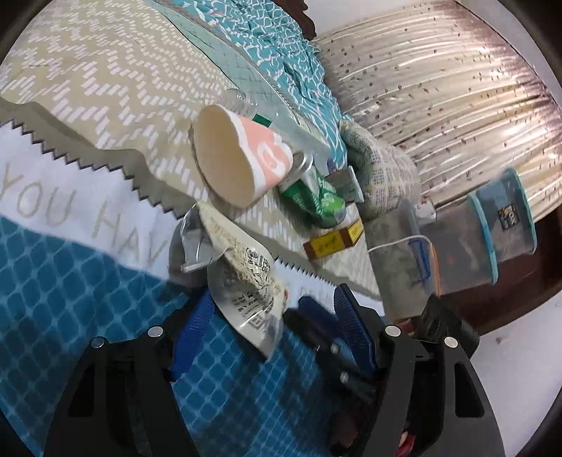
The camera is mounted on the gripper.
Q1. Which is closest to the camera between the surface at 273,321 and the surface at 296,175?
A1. The surface at 273,321.

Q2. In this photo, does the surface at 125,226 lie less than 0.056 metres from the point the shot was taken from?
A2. No.

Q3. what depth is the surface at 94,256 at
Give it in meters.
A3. 0.073 metres.

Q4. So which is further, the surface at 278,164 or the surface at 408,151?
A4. The surface at 408,151.

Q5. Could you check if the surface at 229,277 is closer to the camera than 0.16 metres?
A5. Yes.

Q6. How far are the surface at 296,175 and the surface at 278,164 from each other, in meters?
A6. 0.042 metres.

